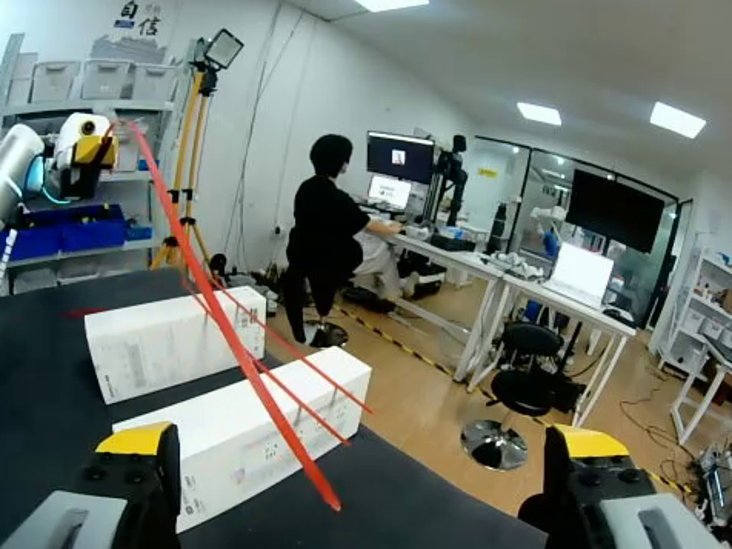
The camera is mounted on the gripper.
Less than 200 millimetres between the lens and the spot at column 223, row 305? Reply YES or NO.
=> NO
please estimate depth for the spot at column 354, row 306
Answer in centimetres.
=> 273.7 centimetres
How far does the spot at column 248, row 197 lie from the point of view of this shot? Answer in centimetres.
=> 263.8 centimetres
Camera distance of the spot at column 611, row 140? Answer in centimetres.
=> 330.0 centimetres
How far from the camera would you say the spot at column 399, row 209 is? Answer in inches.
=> 99.5 inches
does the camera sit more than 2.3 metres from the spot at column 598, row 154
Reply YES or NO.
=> YES
